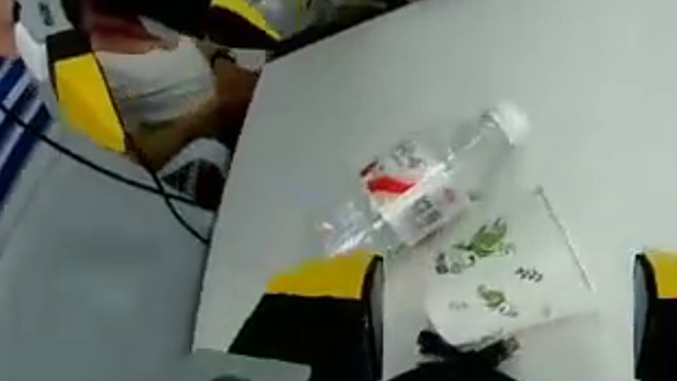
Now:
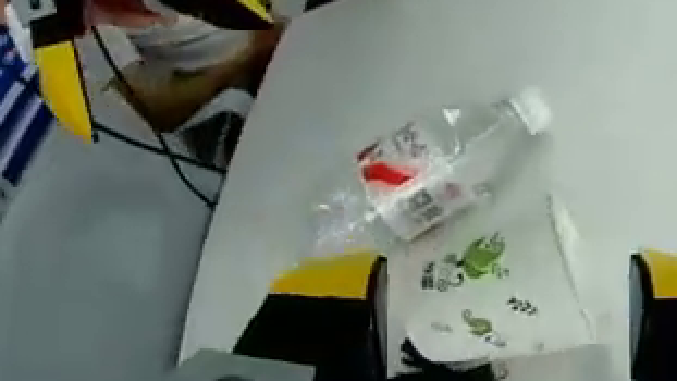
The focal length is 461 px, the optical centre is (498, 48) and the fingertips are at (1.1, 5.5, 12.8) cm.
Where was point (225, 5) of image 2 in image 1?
[233, 25]
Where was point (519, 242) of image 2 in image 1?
[517, 225]
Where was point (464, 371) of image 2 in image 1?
[477, 350]
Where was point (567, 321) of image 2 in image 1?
[569, 283]
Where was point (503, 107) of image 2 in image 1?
[484, 120]
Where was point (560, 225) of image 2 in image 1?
[553, 205]
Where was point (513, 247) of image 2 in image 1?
[514, 228]
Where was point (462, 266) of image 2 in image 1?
[471, 250]
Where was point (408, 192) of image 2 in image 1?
[410, 199]
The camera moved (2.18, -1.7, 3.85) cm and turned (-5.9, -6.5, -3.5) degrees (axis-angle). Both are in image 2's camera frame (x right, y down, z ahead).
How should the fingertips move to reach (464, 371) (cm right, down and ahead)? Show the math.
Same point in image 1: (477, 350)
Lens distortion: too large to triangulate
Estimated depth ≈ 17.9 cm
Right of the camera ≈ -1.6 cm
Down from the camera ≈ 15.4 cm
From the fingertips = (right, down, depth) - fingertips = (-1.6, 15.4, 17.9) - (1.1, 5.5, 12.8) = (-2.7, 9.9, 5.1) cm
Is that point where the fingertips would close? no
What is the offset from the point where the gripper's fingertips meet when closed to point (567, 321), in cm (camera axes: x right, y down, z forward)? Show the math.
Same point in image 1: (569, 283)
Lens distortion: too large to triangulate
Estimated depth ≈ 15.7 cm
Right of the camera ≈ 2.7 cm
Down from the camera ≈ 10.8 cm
From the fingertips = (right, down, depth) - fingertips = (2.7, 10.8, 15.7) - (1.1, 5.5, 12.8) = (1.6, 5.3, 2.9) cm
Is that point where the fingertips would close? no
